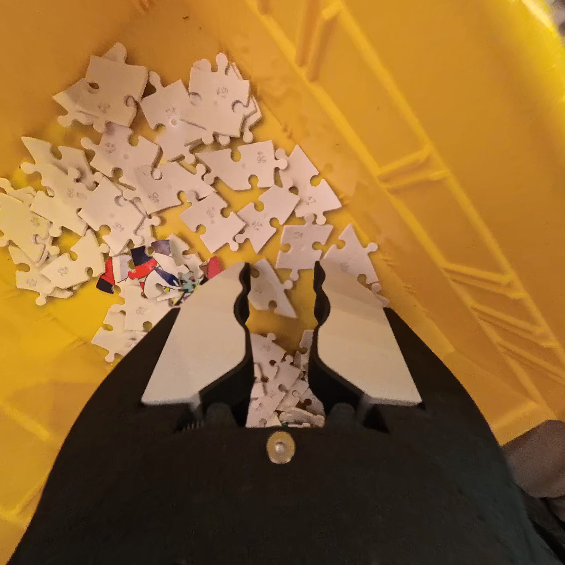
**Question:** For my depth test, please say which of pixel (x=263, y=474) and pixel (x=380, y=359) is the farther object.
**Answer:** Pixel (x=380, y=359)

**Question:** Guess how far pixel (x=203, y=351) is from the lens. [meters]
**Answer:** 0.074 m

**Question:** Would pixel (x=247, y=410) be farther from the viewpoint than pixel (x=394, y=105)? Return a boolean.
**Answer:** True

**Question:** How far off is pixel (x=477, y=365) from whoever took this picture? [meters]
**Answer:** 0.147 m

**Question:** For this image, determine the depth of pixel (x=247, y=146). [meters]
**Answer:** 0.125 m

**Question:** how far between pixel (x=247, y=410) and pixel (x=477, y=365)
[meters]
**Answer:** 0.152 m

